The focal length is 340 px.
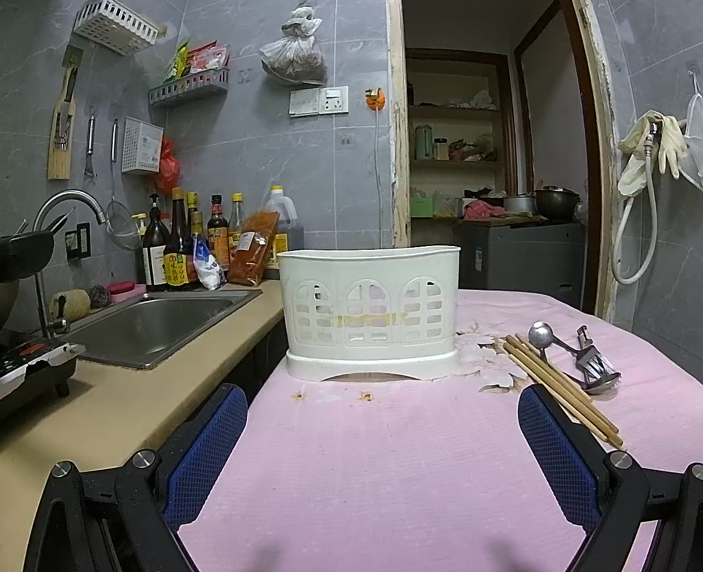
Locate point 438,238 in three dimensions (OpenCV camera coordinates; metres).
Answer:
(0.570, -0.319, 2.157)

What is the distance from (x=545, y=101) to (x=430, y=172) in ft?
2.998

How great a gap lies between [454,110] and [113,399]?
2332 mm

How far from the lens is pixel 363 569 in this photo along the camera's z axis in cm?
11.8

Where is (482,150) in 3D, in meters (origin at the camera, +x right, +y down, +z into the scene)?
(0.873, -0.928, 2.038)

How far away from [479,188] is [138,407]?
226.3 centimetres

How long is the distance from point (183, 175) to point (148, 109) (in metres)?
0.263

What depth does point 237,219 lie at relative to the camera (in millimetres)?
924

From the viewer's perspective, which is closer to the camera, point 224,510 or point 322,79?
point 224,510

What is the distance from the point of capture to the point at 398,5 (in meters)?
0.784

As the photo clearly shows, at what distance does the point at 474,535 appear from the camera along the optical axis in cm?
13.1

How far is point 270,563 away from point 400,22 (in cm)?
119.0

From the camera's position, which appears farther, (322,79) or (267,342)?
(322,79)

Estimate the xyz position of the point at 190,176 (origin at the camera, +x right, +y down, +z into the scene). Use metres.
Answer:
(-0.518, -0.347, 0.948)

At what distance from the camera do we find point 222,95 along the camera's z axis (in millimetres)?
886

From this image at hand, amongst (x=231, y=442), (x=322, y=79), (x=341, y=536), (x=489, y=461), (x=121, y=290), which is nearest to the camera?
(x=231, y=442)

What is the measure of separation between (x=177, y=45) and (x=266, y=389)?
1.234m

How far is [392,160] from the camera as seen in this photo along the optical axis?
88.6cm

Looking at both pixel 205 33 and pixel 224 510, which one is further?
pixel 205 33

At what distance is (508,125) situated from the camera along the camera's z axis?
185.9 cm

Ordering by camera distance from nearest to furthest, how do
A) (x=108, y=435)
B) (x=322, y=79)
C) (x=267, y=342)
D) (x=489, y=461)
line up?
1. (x=489, y=461)
2. (x=108, y=435)
3. (x=267, y=342)
4. (x=322, y=79)

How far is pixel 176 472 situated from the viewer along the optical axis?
6.4cm

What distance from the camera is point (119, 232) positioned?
0.751 meters
